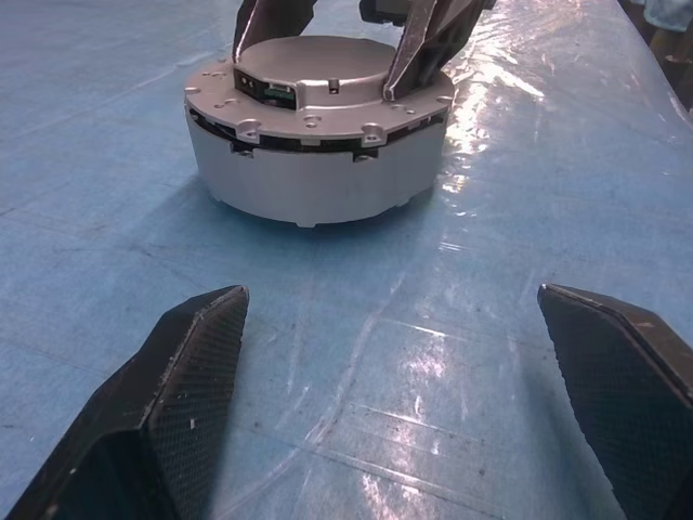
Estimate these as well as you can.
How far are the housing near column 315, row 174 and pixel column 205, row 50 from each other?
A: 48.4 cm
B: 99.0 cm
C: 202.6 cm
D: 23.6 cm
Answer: D
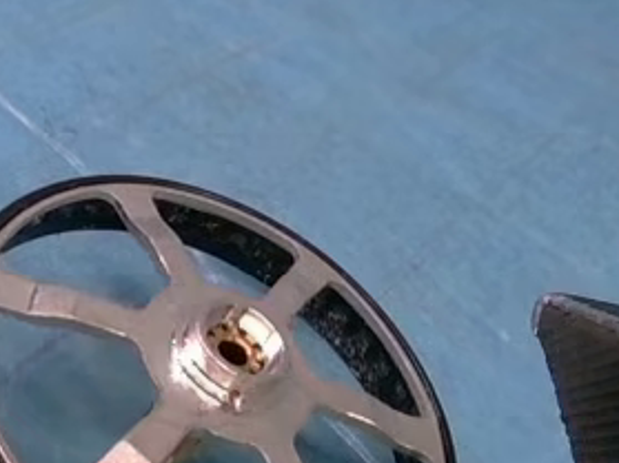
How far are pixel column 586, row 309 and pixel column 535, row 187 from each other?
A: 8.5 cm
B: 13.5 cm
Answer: B
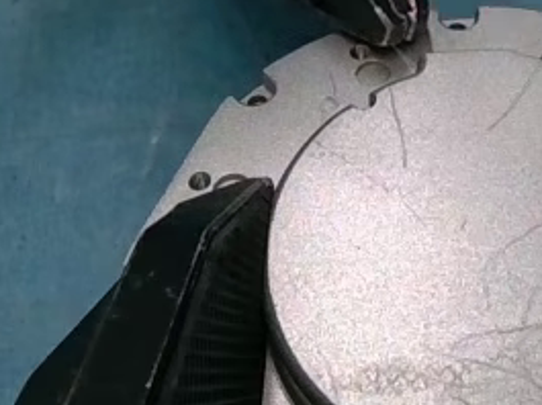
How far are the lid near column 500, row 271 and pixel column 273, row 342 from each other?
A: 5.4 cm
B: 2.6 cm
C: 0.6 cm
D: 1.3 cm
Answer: B
